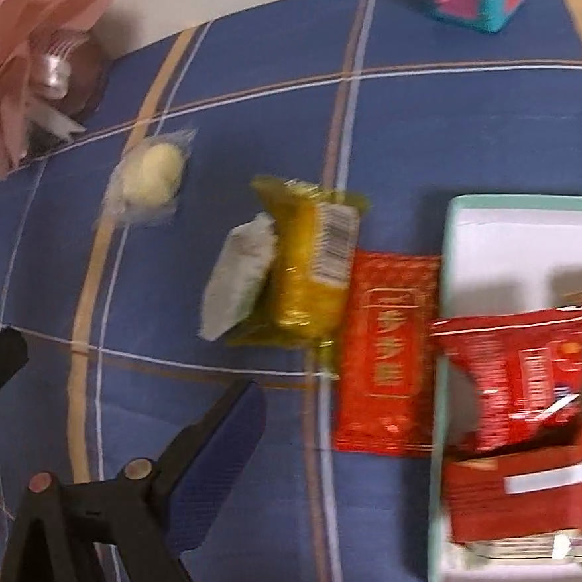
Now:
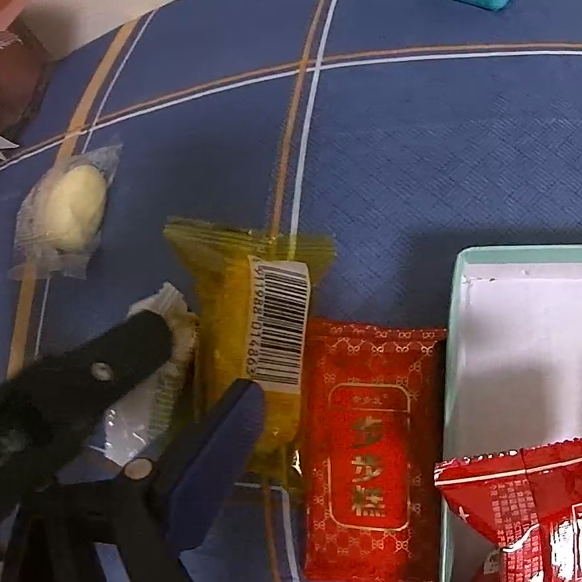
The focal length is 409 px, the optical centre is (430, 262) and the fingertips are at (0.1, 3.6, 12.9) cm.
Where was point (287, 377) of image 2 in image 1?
[339, 277]
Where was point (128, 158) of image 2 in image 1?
[201, 140]
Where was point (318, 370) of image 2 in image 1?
[356, 281]
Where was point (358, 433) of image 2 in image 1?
[383, 323]
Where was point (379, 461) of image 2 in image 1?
[397, 343]
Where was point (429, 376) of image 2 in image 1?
[433, 282]
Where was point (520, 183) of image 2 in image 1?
[502, 159]
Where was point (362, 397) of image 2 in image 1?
[387, 298]
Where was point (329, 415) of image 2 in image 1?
[363, 312]
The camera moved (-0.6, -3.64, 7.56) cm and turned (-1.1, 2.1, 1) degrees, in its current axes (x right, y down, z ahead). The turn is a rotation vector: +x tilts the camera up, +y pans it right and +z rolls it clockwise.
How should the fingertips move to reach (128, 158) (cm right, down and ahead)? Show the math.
In image 1: (201, 140)
Lens distortion: too large to triangulate
Depth by eye ≈ 21.0 cm
Right of the camera ≈ -20.0 cm
Down from the camera ≈ -6.9 cm
Offset = (right, down, depth) - fingertips = (-20.0, -6.9, 21.0) - (0.1, 3.6, 12.9) = (-20.1, -10.5, 8.1) cm
Would the fingertips close on that exact spot? no
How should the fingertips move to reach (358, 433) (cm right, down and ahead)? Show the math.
In image 1: (383, 323)
Lens distortion: too large to triangulate
Depth by eye ≈ 14.6 cm
Right of the camera ≈ -2.8 cm
Down from the camera ≈ 6.6 cm
Offset = (right, down, depth) - fingertips = (-2.8, 6.6, 14.6) - (0.1, 3.6, 12.9) = (-2.9, 3.0, 1.7) cm
Would the fingertips close on that exact spot? no
